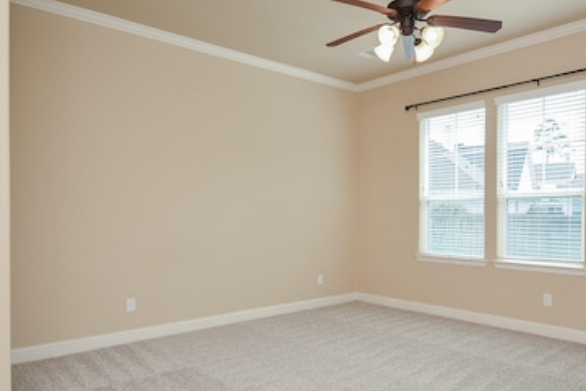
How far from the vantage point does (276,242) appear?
5552mm

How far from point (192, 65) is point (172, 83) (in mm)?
304

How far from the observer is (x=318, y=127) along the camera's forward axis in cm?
604

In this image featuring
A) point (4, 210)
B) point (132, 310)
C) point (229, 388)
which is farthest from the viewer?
point (132, 310)

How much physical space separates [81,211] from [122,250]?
0.50 meters

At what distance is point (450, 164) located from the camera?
5.28 meters

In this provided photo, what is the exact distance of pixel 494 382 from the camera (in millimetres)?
3140

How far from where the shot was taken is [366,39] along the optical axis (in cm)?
473

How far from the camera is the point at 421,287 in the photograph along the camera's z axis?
5457 mm

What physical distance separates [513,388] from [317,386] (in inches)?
54.6

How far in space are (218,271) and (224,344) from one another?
38.3 inches

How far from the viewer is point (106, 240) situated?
4.36 m

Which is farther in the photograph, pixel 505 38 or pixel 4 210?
pixel 505 38

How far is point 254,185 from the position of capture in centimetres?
539

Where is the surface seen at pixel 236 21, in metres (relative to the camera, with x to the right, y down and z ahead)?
(-0.50, -1.58, 4.41)

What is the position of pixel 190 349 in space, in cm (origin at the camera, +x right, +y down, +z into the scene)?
(-90, 140, 413)

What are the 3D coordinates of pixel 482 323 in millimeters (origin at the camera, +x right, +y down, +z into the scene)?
(2082, 1406, 4750)

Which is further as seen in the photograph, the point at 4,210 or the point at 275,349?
the point at 275,349

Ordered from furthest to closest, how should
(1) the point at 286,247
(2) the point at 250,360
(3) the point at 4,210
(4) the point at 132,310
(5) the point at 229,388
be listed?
(1) the point at 286,247
(4) the point at 132,310
(2) the point at 250,360
(5) the point at 229,388
(3) the point at 4,210

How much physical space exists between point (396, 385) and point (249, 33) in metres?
3.50

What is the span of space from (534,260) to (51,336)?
4.57 metres

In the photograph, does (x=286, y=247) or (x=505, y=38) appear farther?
(x=286, y=247)

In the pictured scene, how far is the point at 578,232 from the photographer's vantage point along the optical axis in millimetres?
4134
